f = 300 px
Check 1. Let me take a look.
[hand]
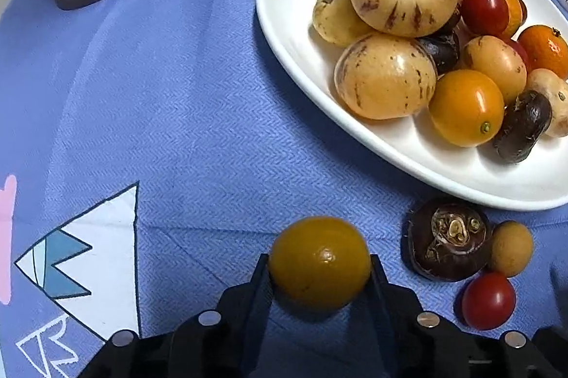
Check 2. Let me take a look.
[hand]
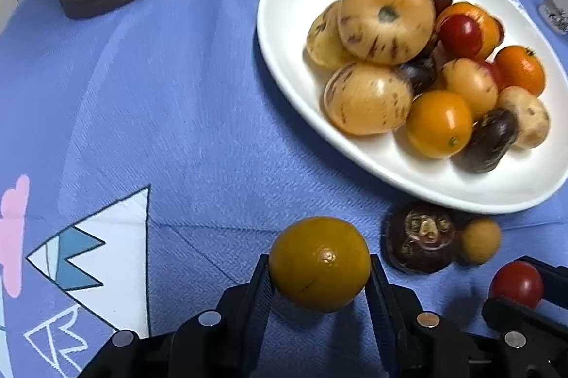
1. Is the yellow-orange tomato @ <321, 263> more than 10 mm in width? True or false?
true
